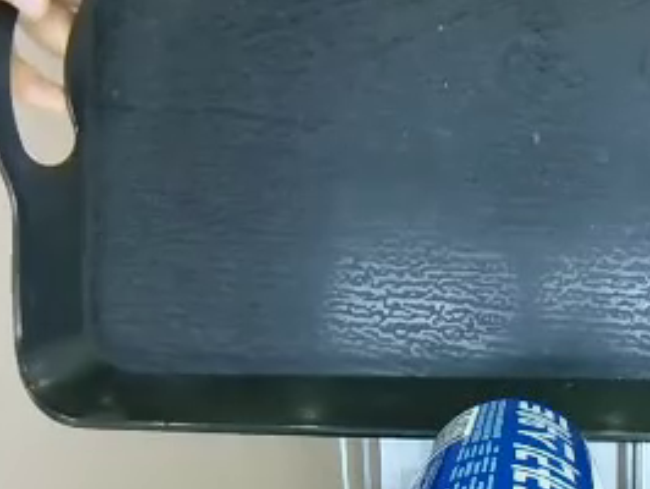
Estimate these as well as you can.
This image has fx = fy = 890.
depth of the surface at x=233, y=407	0.328m
the surface at x=372, y=194 camera distance	0.332m
depth reading for the surface at x=382, y=69	0.333m
depth to the surface at x=167, y=451	0.541m
depth to the surface at x=639, y=111	0.308m
